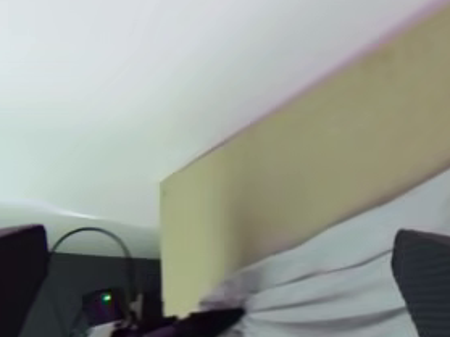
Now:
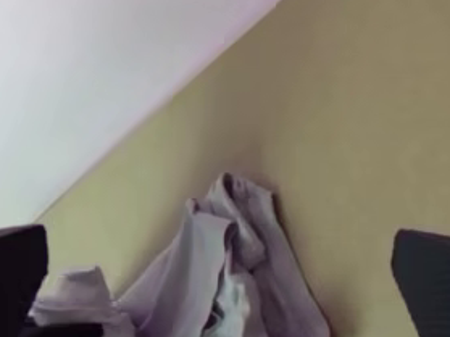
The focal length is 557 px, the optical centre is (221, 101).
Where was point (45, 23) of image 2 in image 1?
out of view
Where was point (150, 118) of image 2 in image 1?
[340, 71]
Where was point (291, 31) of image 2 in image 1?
out of view
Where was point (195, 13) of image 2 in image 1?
out of view
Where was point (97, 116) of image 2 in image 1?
[286, 64]
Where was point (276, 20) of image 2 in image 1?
out of view
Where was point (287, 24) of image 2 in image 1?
out of view
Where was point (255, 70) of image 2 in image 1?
out of view
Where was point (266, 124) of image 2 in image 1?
out of view
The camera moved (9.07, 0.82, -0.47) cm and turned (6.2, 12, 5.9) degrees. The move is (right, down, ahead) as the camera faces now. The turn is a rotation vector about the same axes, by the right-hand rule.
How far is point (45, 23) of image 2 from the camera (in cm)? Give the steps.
Match in image 1: out of view, so can't triangulate
Estimated depth ≈ 52.3 cm
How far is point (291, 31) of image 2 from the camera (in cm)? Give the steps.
Match in image 1: out of view, so can't triangulate
Estimated depth ≈ 52.9 cm
